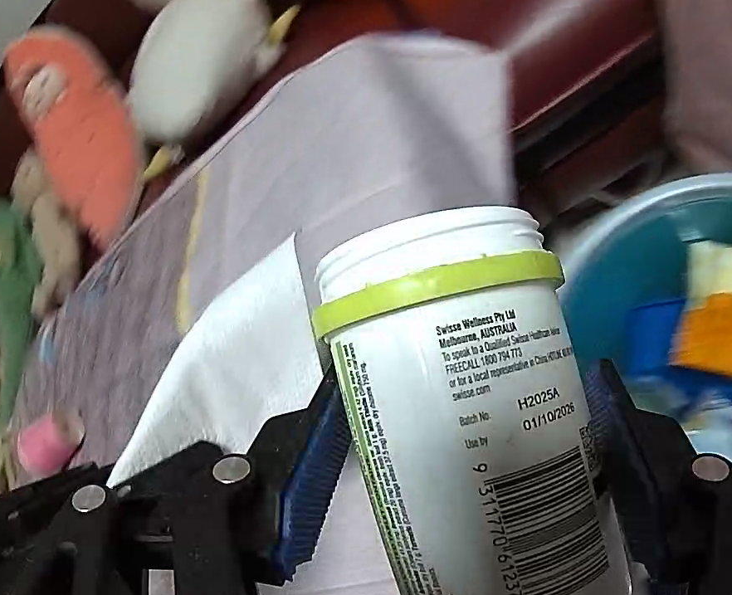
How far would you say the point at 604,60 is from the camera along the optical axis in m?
0.457

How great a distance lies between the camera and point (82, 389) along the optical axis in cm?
61.0

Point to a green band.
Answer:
(438, 289)

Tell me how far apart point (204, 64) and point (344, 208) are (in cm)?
44.8

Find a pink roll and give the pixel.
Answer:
[45,443]

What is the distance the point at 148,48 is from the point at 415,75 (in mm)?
500

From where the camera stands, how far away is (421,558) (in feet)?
0.287

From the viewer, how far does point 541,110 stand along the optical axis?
0.494 meters

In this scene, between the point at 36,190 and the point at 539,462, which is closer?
the point at 539,462

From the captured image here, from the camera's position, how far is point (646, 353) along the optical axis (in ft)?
1.052

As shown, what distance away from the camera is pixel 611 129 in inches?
21.94

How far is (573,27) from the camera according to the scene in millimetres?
448

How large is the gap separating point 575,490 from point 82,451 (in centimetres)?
62.3

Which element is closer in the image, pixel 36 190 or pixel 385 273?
pixel 385 273

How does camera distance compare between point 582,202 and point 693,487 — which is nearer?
point 693,487

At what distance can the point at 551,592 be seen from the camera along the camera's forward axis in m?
0.079

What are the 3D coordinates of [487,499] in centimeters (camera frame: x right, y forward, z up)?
(1.9, 8.2, -3.5)

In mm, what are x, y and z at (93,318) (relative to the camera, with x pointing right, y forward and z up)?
(-402, 672, -39)

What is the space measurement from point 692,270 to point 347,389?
0.927ft
